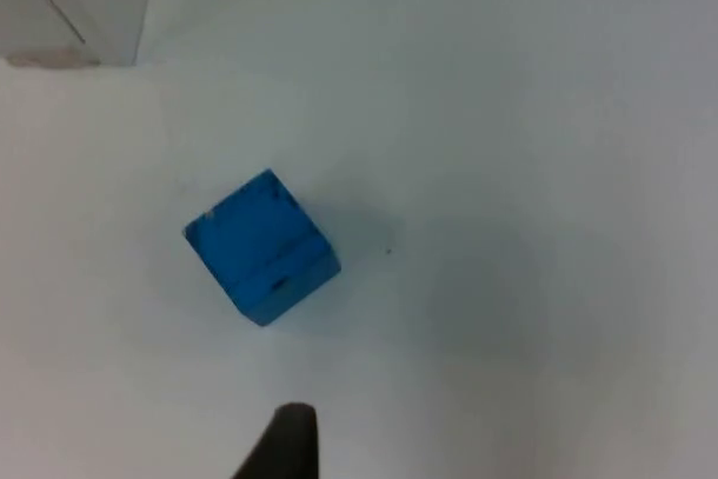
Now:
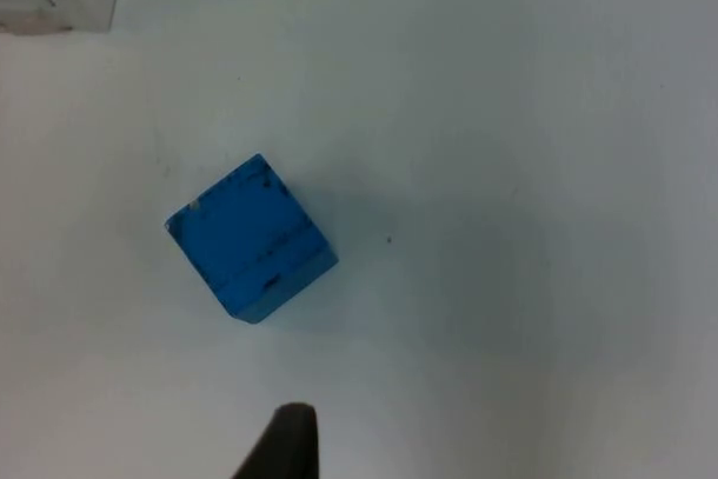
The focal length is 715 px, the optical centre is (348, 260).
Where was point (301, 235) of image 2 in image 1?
[307, 241]
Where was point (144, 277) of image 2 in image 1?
[161, 286]
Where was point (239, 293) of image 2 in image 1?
[250, 293]
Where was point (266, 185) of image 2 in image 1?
[275, 196]
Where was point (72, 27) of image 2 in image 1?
[99, 62]
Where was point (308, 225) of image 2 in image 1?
[313, 231]
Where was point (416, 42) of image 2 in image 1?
[412, 73]
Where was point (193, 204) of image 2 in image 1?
[208, 213]
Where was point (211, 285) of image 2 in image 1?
[224, 286]
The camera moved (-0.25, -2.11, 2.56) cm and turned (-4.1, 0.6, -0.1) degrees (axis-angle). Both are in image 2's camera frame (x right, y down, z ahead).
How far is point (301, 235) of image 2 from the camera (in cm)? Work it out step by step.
Same point in image 1: (307, 241)
Lens distortion: small
Corrected for the turn = (307, 241) rotated by (4.1, -0.6, 0.1) degrees = (299, 190)
Shift in y = 190 − 235 = -45 px
Pixels from centre = 190 − 260 = -70 px
Depth = (focal length × move down − pixels from centre × move ahead) ÷ shift = (715 × (-2.11) − (-70) × 2.56) ÷ (-45) = (-1508.65 − (-179.2)) ÷ (-45) = -1329.45 ÷ (-45) = 29.5 cm
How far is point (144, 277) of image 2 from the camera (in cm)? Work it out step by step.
Same point in image 1: (161, 286)
Lens distortion: small
Corrected for the turn = (161, 286) rotated by (4.1, -0.6, 0.1) degrees = (153, 234)
Shift in y = 234 − 277 = -43 px
Pixels from centre = 234 − 260 = -26 px
Depth = (focal length × move down − pixels from centre × move ahead) ÷ shift = (715 × (-2.11) − (-26) × 2.56) ÷ (-43) = (-1508.65 − (-66.56)) ÷ (-43) = -1442.09 ÷ (-43) = 33.5 cm
